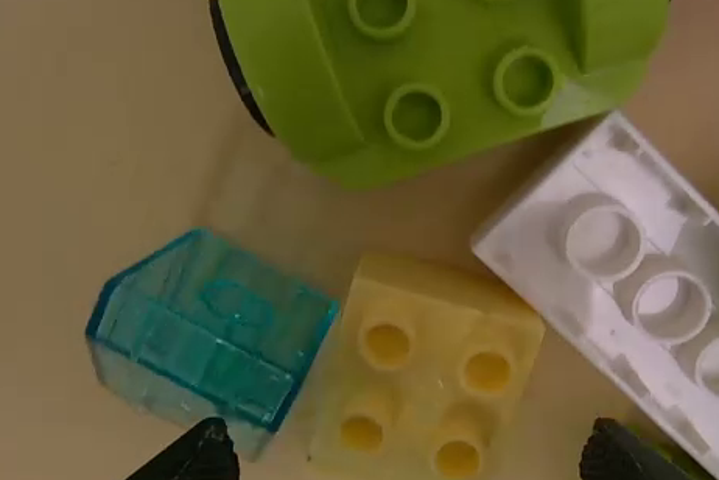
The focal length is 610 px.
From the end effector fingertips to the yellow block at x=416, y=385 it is 0.5 in.
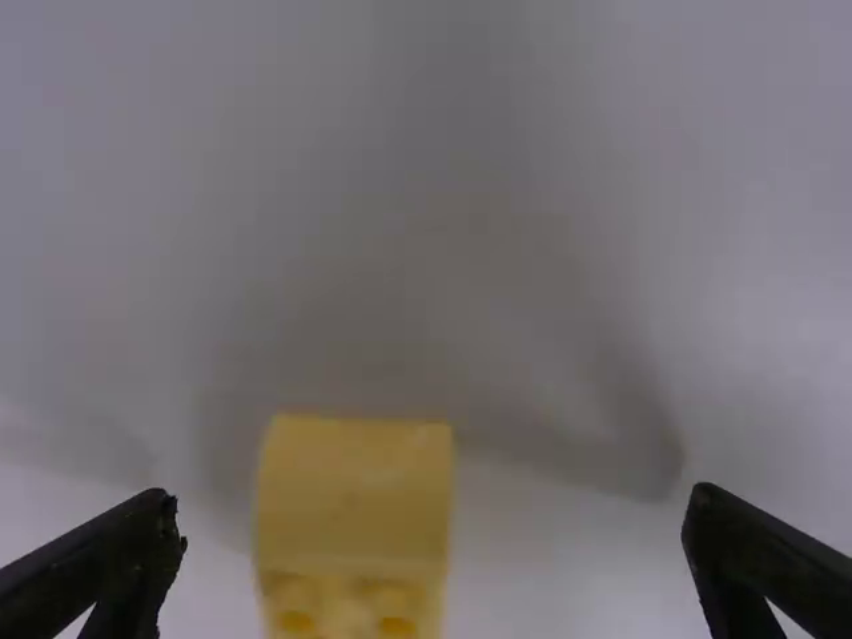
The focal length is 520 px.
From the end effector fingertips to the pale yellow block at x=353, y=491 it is 0.7 in.
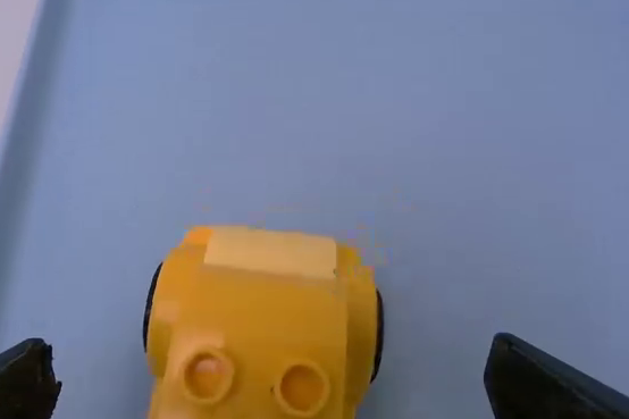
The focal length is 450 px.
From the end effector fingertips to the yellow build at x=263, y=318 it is 0.7 in.
